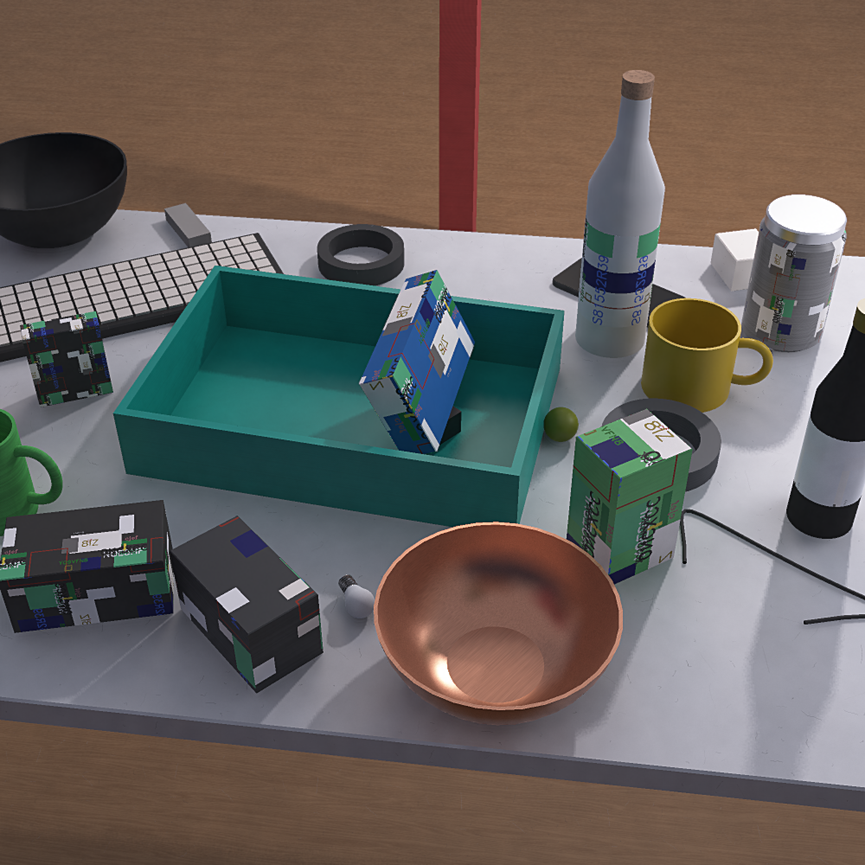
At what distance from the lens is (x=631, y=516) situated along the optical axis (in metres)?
1.030

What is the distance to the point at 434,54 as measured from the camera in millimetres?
3564

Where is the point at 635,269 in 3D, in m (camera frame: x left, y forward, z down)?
(-0.206, 1.260, -0.166)

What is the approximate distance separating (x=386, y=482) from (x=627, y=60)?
2.715 metres

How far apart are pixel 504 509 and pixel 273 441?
0.709 feet

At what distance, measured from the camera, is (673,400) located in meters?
1.252

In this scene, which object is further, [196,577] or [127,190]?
[127,190]

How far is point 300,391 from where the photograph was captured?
4.205ft

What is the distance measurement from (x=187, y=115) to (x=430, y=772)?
6.992 feet

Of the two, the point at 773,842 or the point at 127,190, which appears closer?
the point at 773,842

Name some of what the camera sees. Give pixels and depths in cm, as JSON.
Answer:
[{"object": "box", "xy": [67, 358], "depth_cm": 124.1}, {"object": "ball", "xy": [560, 424], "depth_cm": 120.0}]

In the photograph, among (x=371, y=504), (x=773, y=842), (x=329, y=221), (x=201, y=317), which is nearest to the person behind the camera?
(x=371, y=504)

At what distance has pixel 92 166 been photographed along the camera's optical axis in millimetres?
1566

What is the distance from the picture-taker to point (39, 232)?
4.711 ft

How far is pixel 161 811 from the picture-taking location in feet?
5.438

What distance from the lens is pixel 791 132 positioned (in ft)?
10.426

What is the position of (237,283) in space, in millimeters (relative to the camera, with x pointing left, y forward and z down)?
(210, 1331, -160)

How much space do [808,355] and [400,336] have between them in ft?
1.538
